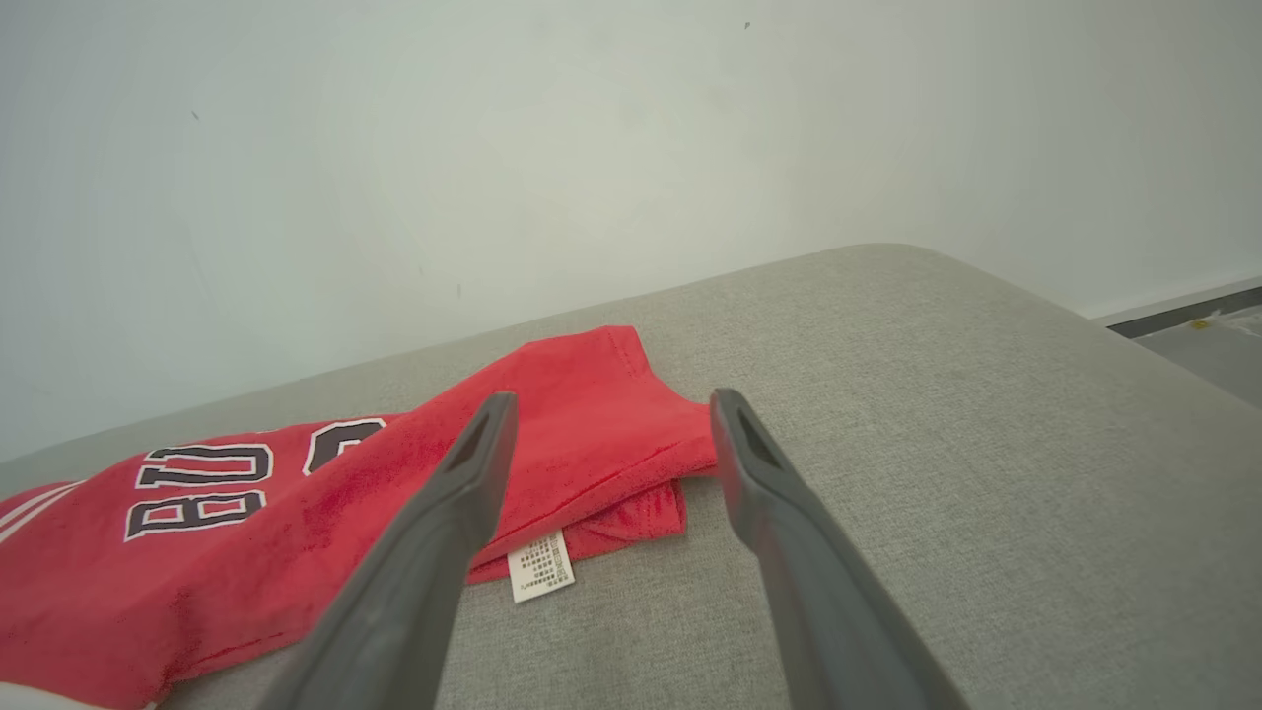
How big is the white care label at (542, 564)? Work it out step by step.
Actual span ≈ 2.7 cm
Edges: (510, 576), (568, 556)
Span in pixels = √((568 − 510)² + (576 − 556)²) = 61 px
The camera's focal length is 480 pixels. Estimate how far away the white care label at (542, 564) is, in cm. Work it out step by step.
Distance = focal length × actual span / span in pixels = 480 × 2.7 / 61 = 21.2 cm
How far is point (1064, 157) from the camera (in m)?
0.615
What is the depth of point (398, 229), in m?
0.569
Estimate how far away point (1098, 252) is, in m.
0.693
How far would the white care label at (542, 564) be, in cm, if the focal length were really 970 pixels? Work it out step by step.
Distance = focal length × actual span / span in pixels = 970 × 2.7 / 61 = 42.9 cm
